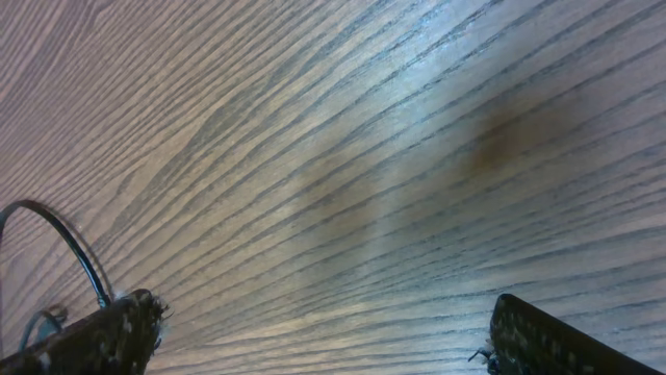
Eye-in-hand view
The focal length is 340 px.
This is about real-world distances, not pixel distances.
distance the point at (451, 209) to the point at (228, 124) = 11.7 cm
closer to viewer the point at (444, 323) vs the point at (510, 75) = the point at (510, 75)
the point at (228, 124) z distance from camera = 17.5 cm
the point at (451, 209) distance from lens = 14.4 cm
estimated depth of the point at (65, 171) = 23.4 cm
